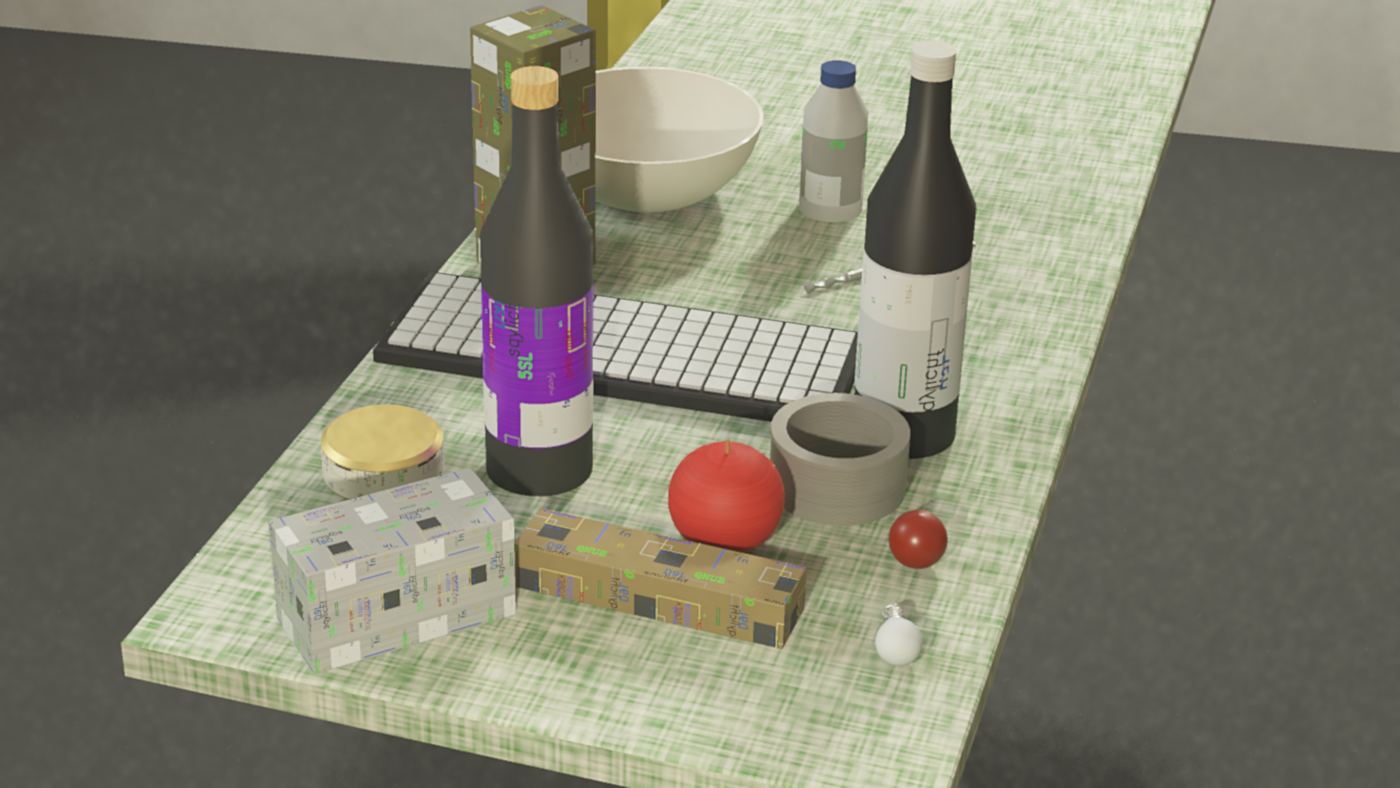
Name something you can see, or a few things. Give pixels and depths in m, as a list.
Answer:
- bowl (669, 131): 2.141 m
- bottle (537, 309): 1.600 m

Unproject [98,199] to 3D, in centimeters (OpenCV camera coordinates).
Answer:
(-97.4, -31.5, 389.6)

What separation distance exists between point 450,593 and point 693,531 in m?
0.17

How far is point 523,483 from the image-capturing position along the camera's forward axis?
1673 millimetres

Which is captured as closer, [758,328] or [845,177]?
[758,328]

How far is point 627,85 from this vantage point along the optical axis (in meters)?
2.14

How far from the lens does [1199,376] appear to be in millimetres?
3496

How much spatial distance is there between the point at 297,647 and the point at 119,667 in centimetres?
141.1

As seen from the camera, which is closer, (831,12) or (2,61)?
(831,12)

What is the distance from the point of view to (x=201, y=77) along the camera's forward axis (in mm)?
4318

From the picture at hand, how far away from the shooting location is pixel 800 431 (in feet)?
5.60

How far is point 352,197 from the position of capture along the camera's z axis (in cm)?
392.4

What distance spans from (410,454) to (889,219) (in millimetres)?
366

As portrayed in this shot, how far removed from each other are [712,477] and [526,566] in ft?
0.44

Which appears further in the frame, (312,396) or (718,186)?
(312,396)

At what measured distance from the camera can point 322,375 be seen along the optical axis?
11.283 feet

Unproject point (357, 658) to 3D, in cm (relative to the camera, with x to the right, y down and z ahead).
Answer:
(-21.5, 16.6, 151.1)

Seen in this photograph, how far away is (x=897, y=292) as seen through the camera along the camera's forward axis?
1664mm
